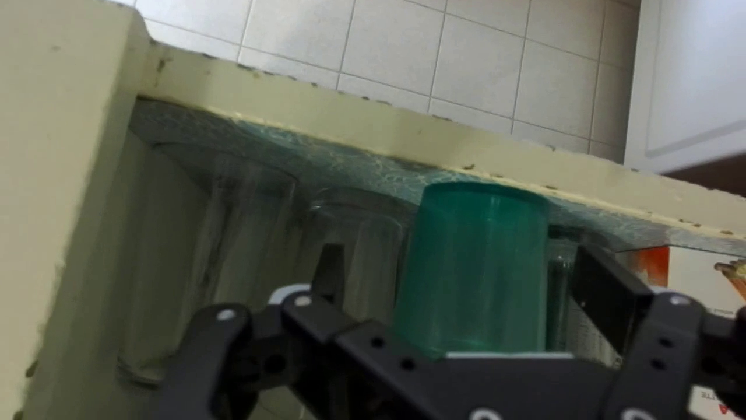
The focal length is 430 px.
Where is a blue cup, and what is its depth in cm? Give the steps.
Position in the image: (479, 268)
Opposite edges: (403, 266), (547, 272)
Size in the image = √((547 - 403)² + (272 - 266)²) = 144 px
True size ≈ 6.9 cm
Distance from the camera = focal length · true size / size in the image = 430 · 6.9 / 144 = 20.6 cm
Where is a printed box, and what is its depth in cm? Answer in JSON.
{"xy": [708, 280], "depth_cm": 25.5}
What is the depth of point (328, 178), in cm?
24.3
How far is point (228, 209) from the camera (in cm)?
25.5
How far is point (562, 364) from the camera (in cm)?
9.4
